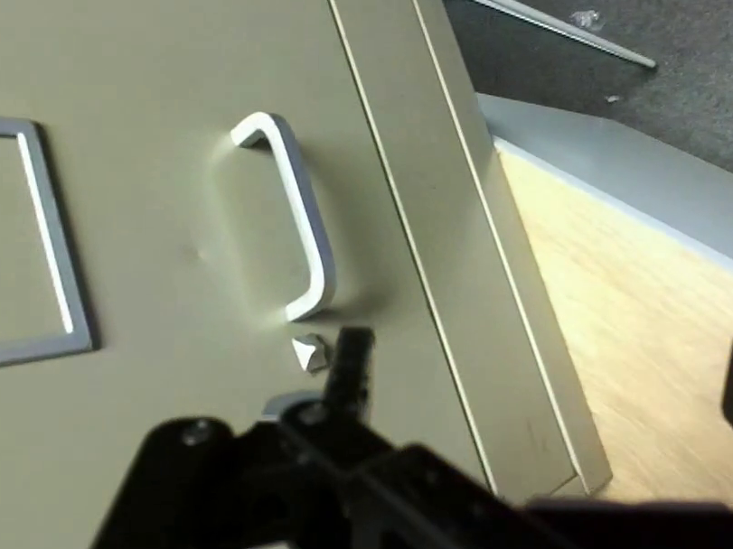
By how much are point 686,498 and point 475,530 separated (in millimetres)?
391

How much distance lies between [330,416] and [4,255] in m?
0.167

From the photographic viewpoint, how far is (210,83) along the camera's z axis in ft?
1.051

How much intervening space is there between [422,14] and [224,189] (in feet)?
0.811

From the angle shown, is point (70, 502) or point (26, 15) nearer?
point (70, 502)

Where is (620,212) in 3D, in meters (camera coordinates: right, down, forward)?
(0.164, -0.040, 0.419)

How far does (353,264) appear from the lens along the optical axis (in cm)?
34.2

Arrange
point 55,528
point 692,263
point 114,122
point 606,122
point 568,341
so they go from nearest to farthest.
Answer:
point 55,528, point 114,122, point 692,263, point 568,341, point 606,122

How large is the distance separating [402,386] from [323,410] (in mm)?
222

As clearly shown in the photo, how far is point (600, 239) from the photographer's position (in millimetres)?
429

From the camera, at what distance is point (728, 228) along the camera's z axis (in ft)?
1.675

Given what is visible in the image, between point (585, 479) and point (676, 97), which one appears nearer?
point (585, 479)

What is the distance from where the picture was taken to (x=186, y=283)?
27.4 cm

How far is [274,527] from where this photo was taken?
11.6 cm

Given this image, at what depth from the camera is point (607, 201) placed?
0.427 meters

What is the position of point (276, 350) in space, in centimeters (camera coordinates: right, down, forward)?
(-3.9, 3.3, 29.1)

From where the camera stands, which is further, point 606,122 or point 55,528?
point 606,122

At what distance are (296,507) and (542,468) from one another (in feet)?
1.006

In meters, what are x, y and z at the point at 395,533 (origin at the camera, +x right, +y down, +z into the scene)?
(0.004, 0.035, 0.089)

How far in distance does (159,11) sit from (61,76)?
67mm

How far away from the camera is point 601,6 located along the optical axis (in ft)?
4.452

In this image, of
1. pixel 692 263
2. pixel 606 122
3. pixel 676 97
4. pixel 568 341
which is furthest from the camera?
pixel 676 97

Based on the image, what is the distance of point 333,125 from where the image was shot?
14.56 inches
